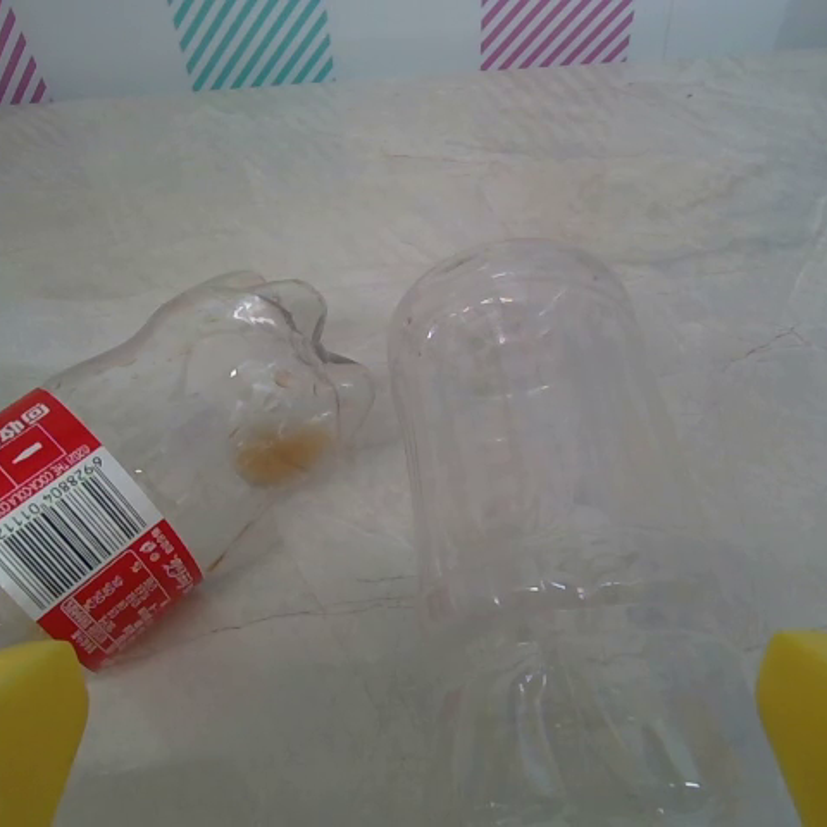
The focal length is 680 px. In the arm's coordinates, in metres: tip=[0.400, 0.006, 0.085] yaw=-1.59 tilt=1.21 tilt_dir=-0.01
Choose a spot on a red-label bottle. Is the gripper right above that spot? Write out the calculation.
Red-label bottle: pixel (123, 491)
Where the gripper would land: (430, 806)
Error right in the image ~ -0.062 m
Error up in the image ~ 0.047 m
Image right, in the arm's axes = (cos(yaw), sin(yaw)) = (cos(-1.59), sin(-1.59)) = (-0.019, -1.000)
Image up, in the arm's axes = (-sin(yaw), cos(yaw)) = (1.000, -0.019)
Move = error right * image right + error up * image up = -0.062 * (-0.019, -1.000) + 0.047 * (1.000, -0.019) = (0.048, 0.061) m
Goal = tip + move = (0.400, 0.006) + (0.048, 0.061) = (0.448, 0.067) m
Distance to move = sqrt(0.048**2 + 0.061**2) = 0.078 m
Lined up (within 0.02 m)? 0.078 >= 0.02, so no
